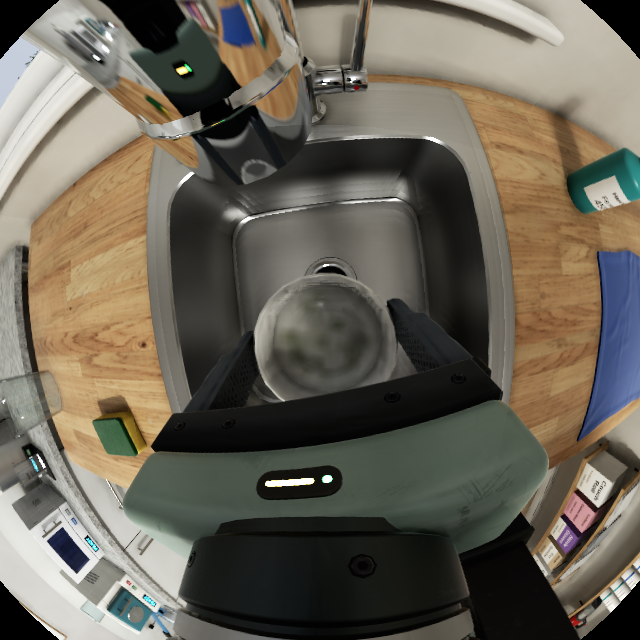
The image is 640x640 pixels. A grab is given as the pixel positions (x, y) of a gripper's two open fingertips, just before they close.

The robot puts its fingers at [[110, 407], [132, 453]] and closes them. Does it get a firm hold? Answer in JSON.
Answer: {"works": true}

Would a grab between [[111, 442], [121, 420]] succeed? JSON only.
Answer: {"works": false, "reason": "finger_hits_object"}

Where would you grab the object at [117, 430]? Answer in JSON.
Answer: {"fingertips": [[116, 407], [143, 453]]}

